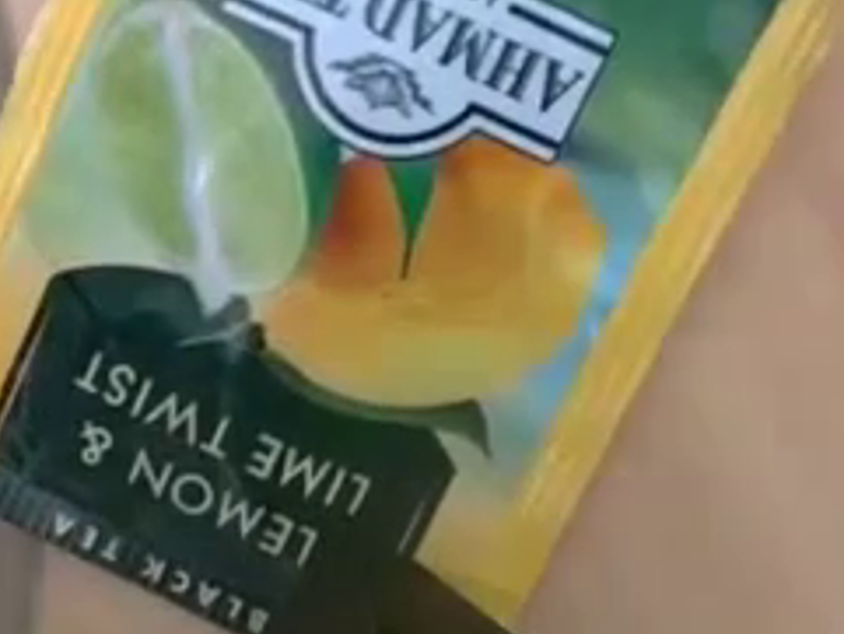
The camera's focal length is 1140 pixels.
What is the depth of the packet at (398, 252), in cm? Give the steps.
Actual size ≈ 6.1 cm
Endpoints: (15, 91), (650, 359)
Size in pixels = sqrt((650 - 15)^2 + (359 - 91)^2) = 689 px
Depth = focal length * actual size / size in pixels = 1140 * 6.1 / 689 = 10.1 cm
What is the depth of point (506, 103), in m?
0.096
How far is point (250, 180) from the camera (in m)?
0.100
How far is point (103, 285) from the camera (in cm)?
10.3
